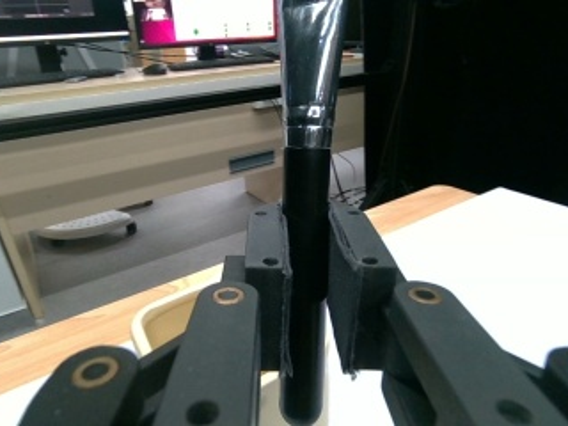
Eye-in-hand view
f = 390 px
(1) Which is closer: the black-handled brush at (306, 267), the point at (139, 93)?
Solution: black-handled brush at (306, 267)
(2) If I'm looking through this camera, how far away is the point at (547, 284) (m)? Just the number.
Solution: 0.387
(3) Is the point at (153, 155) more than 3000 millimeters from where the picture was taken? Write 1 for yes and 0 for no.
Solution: 0
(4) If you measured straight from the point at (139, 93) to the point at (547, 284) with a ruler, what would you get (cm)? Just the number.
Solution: 107.9
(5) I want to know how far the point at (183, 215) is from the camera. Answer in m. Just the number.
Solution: 2.053
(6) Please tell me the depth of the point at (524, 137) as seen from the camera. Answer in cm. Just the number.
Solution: 128.4
